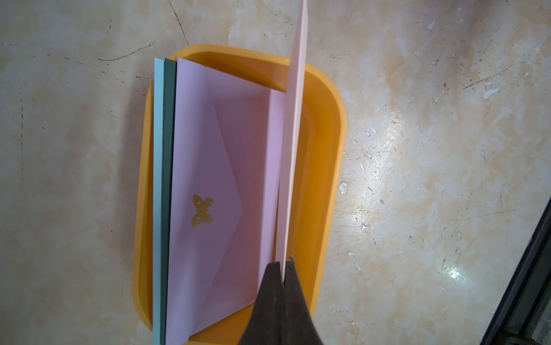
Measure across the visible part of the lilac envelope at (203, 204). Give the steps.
Physical size ≈ 5.8 cm
Endpoints: (171, 203), (241, 206)
Size in pixels = √((241 - 171)² + (206 - 203)²) = 70 px
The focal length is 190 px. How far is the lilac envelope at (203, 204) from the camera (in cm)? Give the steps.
Distance from the camera = focal length · physical size / size in pixels = 190 · 5.8 / 70 = 15.7 cm
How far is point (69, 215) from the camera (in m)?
0.22
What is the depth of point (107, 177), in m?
0.22
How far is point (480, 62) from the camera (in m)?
0.23
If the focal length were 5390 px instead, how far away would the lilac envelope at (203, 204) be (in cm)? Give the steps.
Distance from the camera = focal length · physical size / size in pixels = 5390 · 5.8 / 70 = 446.6 cm
